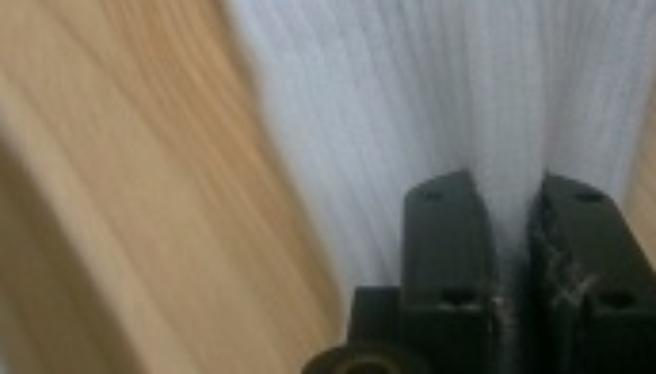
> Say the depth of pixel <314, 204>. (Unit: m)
0.108 metres
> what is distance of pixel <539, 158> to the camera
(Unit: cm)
10.1 centimetres
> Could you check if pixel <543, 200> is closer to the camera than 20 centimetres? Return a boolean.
true
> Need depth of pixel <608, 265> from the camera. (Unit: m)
0.080 metres
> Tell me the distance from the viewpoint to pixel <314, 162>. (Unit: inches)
4.1 inches
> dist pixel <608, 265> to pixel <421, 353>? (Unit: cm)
2.1 centimetres
